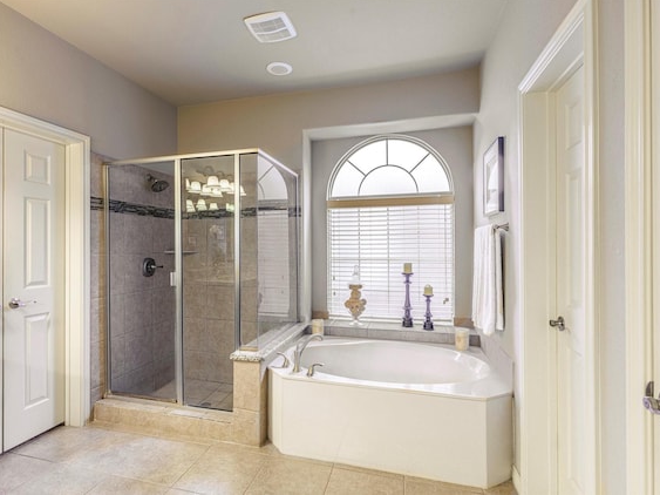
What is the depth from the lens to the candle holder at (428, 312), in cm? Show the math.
Edge pixels: (428, 288), (428, 331)
Actual span across the view ~ 36.1 cm
Span in the image = 331 - 288 = 43 px
Focal length ~ 350 px
Distance from the camera = focal length * actual span / span in the image = 350 * 36.1 / 43 = 293.8 cm
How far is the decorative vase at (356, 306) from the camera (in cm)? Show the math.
Edge pixels: (361, 284), (352, 322)
Actual span across the view ~ 35.9 cm
Span in the image = sqrt((361 - 352)**2 + (322 - 284)**2) = 39 px
Distance from the camera = focal length * actual span / span in the image = 350 * 35.9 / 39 = 322.2 cm
